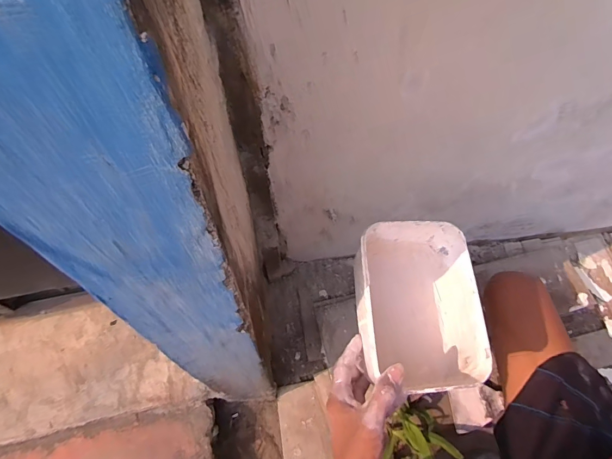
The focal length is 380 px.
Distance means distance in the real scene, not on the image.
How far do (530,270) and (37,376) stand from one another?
3.149 ft

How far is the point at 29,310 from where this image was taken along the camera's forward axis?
0.718m

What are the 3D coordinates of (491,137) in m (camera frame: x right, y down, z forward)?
(0.283, -0.141, 0.545)

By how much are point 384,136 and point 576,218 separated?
23.87 inches

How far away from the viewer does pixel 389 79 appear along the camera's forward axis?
0.442 meters

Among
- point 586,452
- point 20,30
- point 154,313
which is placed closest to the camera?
point 20,30

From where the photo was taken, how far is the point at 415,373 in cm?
46.1

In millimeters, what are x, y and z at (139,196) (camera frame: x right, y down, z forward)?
(-80, -16, 192)

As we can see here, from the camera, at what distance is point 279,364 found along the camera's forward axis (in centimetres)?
77.8

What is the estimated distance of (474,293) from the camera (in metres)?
0.430

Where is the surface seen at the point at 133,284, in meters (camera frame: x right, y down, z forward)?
(-0.118, 0.038, 0.274)

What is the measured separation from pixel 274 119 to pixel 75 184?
327 millimetres

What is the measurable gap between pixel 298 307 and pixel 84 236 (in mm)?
623

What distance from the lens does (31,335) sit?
2.326 ft

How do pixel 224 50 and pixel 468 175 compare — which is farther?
pixel 468 175

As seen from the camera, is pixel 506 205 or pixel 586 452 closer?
pixel 586 452

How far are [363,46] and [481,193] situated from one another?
1.370 feet

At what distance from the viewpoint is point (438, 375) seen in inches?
17.90

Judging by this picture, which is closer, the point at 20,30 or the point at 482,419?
the point at 20,30

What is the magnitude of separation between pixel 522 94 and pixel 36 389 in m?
0.872

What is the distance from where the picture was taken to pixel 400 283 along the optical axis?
51.1cm

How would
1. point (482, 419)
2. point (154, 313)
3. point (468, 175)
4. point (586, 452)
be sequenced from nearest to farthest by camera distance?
point (154, 313) → point (586, 452) → point (468, 175) → point (482, 419)

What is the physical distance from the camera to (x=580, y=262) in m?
0.874
